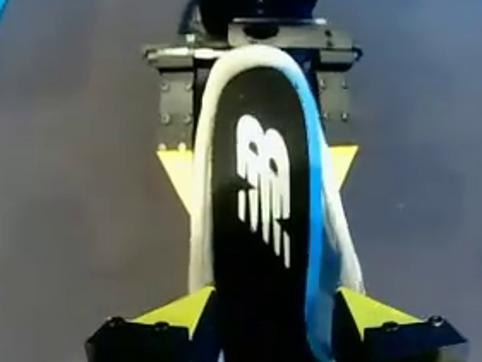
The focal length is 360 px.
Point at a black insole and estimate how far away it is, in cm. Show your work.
Position in the image: (259, 186)
Opposite edges: (212, 247), (307, 243)
Size in the image = sqrt((307 - 212)^2 + (247 - 243)^2) = 95 px
Actual size: about 4.2 cm
Depth = focal length * actual size / size in the image = 360 * 4.2 / 95 = 15.9 cm
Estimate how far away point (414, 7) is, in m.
0.33
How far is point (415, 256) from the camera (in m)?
0.24
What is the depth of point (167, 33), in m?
0.30
